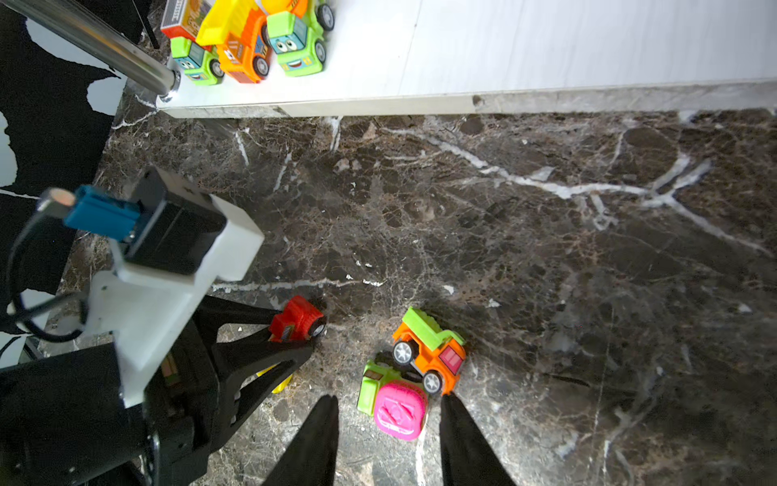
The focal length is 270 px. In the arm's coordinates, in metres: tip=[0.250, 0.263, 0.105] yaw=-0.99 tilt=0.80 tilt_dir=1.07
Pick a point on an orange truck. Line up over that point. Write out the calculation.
Orange truck: pixel (429, 354)
Spot straight below the gripper: (437, 371)
Error right in the image ≈ -0.004 m
Error up in the image ≈ 0.008 m
Image right, in the arm's axes = (cos(yaw), sin(yaw)) = (cos(-0.99), sin(-0.99)) = (0.549, -0.836)
Image up, in the arm's axes = (-sin(yaw), cos(yaw)) = (0.836, 0.549)
Move = error right × image right + error up × image up = -0.004 × (0.549, -0.836) + 0.008 × (0.836, 0.549) = (0.004, 0.008) m
Target = tip + move = (0.250, 0.263) + (0.004, 0.008) = (0.254, 0.271) m
Distance to move = √(0.004² + 0.008²) = 0.009 m
Lined up before moving (within 0.02 m)? 0.009 < 0.02, so yes
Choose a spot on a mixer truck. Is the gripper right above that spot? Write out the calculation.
Mixer truck: pixel (399, 410)
Spot straight below the gripper: (437, 371)
Error right in the image ≈ -0.020 m
Error up in the image ≈ -0.020 m
Image right, in the arm's axes = (cos(yaw), sin(yaw)) = (cos(-0.99), sin(-0.99)) = (0.549, -0.836)
Image up, in the arm's axes = (-sin(yaw), cos(yaw)) = (0.836, 0.549)
Move = error right × image right + error up × image up = -0.020 × (0.549, -0.836) + (-0.020) × (0.836, 0.549) = (-0.028, 0.006) m
Target = tip + move = (0.250, 0.263) + (-0.028, 0.006) = (0.222, 0.269) m
Distance to move = √((-0.028)² + 0.006²) = 0.029 m
Lined up (within 0.02 m)? 0.029 ≥ 0.02, so no
